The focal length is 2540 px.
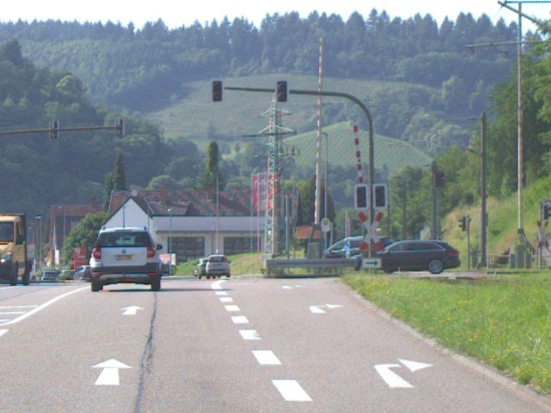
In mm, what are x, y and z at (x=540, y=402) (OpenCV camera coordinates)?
(2254, 1658, 21705)

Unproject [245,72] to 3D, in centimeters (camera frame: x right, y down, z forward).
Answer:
(-91, -415, 7932)

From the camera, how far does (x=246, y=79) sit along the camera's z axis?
79335 millimetres

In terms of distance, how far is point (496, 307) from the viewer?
106ft

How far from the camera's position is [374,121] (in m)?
80.0

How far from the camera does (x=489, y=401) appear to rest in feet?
71.1

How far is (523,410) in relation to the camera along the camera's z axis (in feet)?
68.4

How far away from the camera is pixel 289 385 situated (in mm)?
23280

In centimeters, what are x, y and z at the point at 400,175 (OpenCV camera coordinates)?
(387, -95, 7928)

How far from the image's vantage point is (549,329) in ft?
90.2

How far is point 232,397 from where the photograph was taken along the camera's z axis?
857 inches

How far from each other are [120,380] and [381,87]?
5694cm

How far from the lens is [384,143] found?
8007cm
